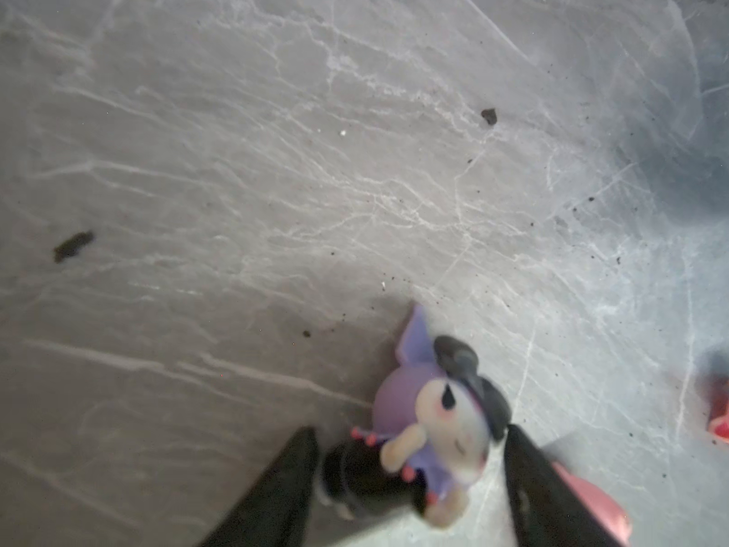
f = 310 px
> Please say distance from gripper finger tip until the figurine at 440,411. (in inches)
Roughly 0.9 inches
